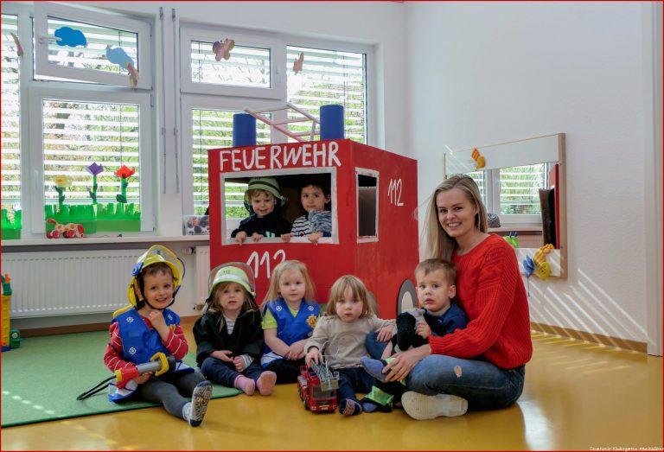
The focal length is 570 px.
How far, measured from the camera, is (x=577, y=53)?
367 cm

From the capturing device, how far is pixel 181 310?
182 inches

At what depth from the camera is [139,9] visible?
14.8 feet

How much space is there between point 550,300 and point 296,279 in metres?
2.01

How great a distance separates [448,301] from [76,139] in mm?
3441

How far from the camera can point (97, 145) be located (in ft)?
14.9

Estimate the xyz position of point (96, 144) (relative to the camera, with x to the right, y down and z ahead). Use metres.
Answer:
(-1.89, -0.65, 4.54)

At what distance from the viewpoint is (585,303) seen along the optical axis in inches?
144

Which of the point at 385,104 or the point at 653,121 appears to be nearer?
the point at 653,121

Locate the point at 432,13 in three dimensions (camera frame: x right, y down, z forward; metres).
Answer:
(0.89, -1.89, 5.01)

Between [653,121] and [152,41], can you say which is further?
[152,41]

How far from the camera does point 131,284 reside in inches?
96.5

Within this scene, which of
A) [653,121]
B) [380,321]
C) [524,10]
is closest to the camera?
[380,321]

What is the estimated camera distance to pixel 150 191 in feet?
15.4

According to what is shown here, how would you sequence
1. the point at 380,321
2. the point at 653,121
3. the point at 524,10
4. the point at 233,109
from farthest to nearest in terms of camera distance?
the point at 233,109 → the point at 524,10 → the point at 653,121 → the point at 380,321

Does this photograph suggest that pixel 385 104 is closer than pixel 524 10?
No

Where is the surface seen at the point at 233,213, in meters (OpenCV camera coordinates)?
(-0.86, -0.11, 4.92)

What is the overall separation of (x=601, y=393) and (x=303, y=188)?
1.82 m

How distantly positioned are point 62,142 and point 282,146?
7.66 feet

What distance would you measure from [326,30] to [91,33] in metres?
2.00

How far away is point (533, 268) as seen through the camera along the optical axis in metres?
3.99

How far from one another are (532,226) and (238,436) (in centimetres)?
278

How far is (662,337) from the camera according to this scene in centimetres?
318
